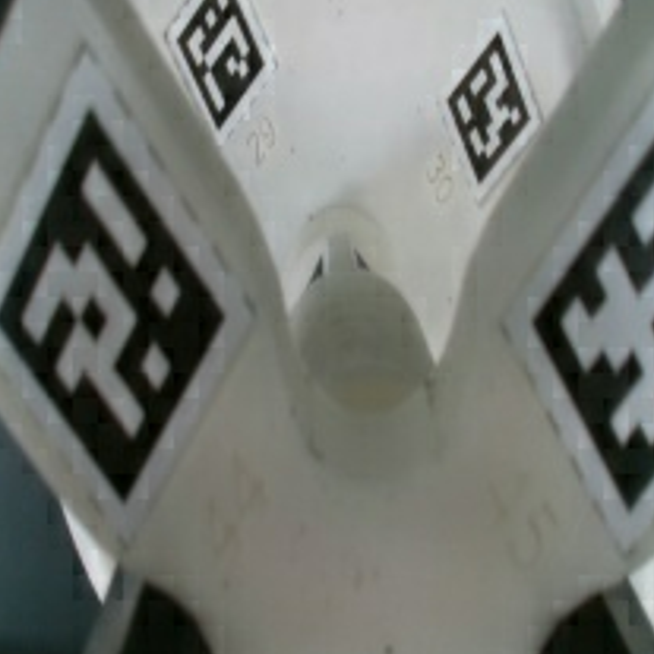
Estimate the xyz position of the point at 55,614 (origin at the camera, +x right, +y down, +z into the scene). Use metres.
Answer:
(-0.106, 0.063, 0.198)

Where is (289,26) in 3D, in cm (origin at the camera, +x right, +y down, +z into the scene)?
(-1.2, -5.4, 16.0)

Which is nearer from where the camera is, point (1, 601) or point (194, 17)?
point (194, 17)

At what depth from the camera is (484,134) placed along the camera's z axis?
0.168m

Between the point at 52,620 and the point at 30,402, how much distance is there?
0.556ft

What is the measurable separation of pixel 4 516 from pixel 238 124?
12.3 centimetres

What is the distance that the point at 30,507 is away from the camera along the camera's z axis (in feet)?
0.621

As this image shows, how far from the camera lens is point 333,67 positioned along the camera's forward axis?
0.163 m

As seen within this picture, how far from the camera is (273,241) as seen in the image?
172mm

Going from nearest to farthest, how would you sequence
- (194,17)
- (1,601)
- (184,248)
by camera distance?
(184,248)
(194,17)
(1,601)

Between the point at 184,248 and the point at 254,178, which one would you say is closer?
the point at 184,248

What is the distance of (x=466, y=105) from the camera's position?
0.545 feet

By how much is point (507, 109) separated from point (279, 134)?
0.250ft

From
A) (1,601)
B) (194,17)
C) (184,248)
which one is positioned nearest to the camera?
(184,248)

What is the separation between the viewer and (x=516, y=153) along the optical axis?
169mm

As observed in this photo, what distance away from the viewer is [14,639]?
0.198 meters

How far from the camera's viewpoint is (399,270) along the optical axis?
174 millimetres

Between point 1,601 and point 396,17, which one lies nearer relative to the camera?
point 396,17

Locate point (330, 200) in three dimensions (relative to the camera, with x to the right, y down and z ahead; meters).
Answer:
(0.001, -0.024, 0.170)

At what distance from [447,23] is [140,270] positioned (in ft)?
0.434

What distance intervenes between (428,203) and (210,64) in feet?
0.253

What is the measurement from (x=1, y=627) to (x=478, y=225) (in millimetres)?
201

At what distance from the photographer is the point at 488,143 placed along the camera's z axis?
168 millimetres
